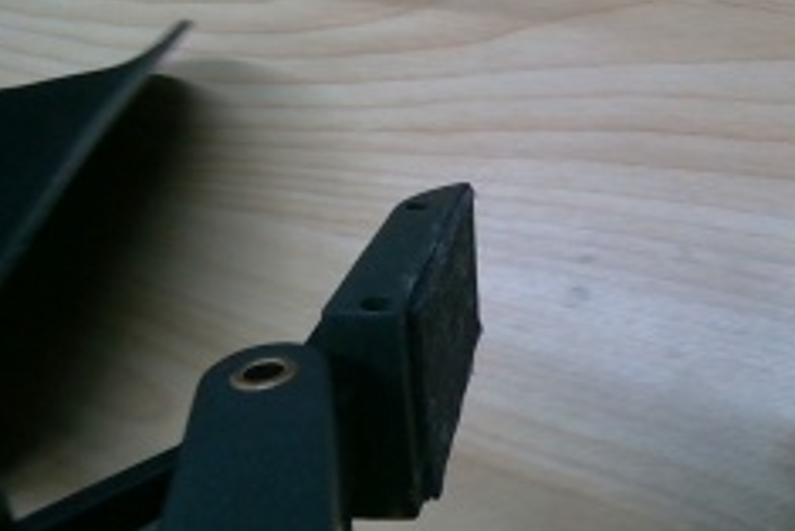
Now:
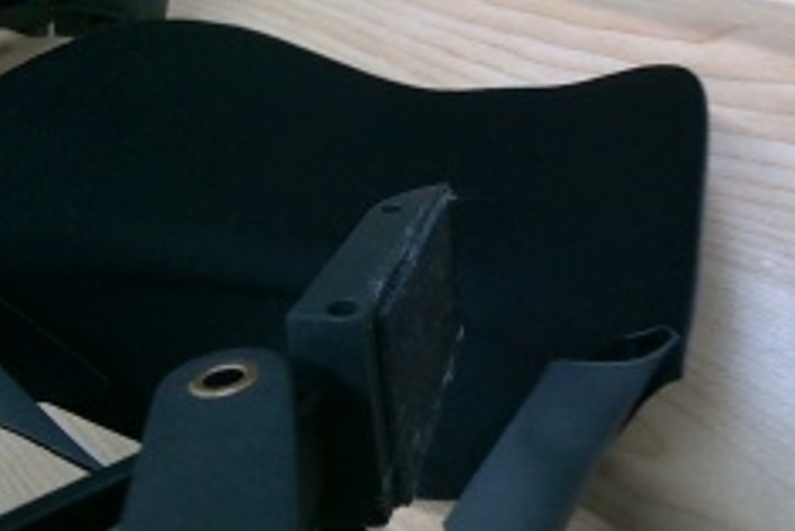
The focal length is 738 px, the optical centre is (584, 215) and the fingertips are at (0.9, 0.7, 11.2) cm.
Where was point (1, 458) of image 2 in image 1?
out of view
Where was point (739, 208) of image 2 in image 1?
[280, 155]
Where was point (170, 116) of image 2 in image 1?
out of view
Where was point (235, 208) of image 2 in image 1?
out of view
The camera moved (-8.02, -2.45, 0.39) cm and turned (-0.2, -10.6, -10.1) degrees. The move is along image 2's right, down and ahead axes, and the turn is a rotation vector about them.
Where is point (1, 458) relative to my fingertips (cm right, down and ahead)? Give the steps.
In image 1: out of view, so can't triangulate
Depth by eye ≈ 20.0 cm
Right of the camera ≈ -16.0 cm
Down from the camera ≈ 6.7 cm
From the fingertips = (right, down, depth) - fingertips = (-16.0, 6.7, 20.0) - (0.9, 0.7, 11.2) = (-16.9, 6.0, 8.8) cm
Between the fingers? no
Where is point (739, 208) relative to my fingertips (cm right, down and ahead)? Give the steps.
In image 1: (280, 155)
Lens distortion: small
Without the rotation = (280, 155) rotated by (0.2, 10.6, 10.1) degrees = (444, 118)
Parallax in x = 444 - 739 = -295 px
Pixels from centre = 444 - 584 = -140 px
Depth = (focal length * move right - pixels from centre * move ahead) / parallax = (738 * (-8.02) - (-140) * 0.39) / (-295) = (-5918.76 - (-54.6)) / (-295) = -5864.16 / (-295) = 19.9 cm
Right of the camera = (x - centre x) * depth / focal length = (739 - 584) * 19.9 / 738 = 4.2 cm
Down from the camera = (y - centre y) * depth / focal length = (208 - 215) * 19.9 / 738 = -0.2 cm
From the fingertips = (right, down, depth) - fingertips = (4.2, -0.2, 19.9) - (0.9, 0.7, 11.2) = (3.3, -0.9, 8.7) cm
Between the fingers? no
